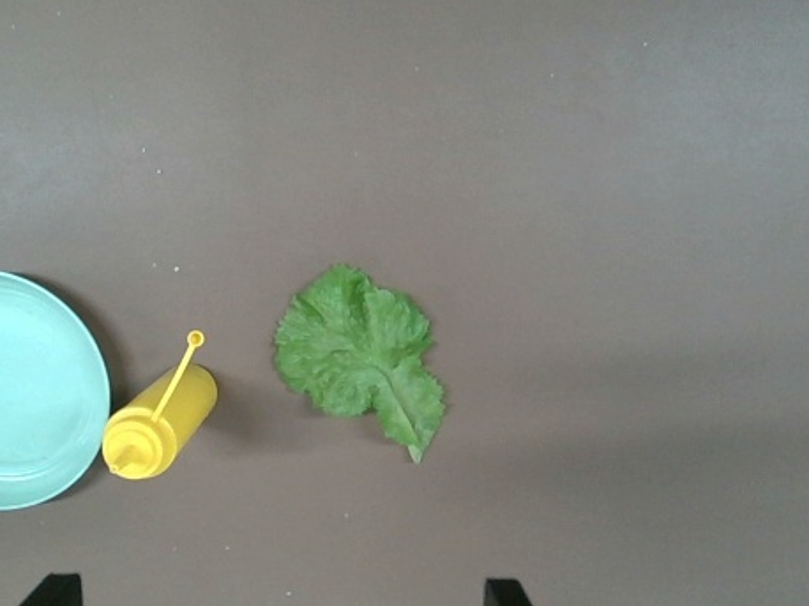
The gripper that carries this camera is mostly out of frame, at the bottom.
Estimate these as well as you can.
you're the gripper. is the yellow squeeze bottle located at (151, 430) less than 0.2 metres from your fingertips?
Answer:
No
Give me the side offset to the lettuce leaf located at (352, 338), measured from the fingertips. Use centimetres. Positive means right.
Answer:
2.8
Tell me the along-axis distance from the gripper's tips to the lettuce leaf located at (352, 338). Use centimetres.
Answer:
38.4
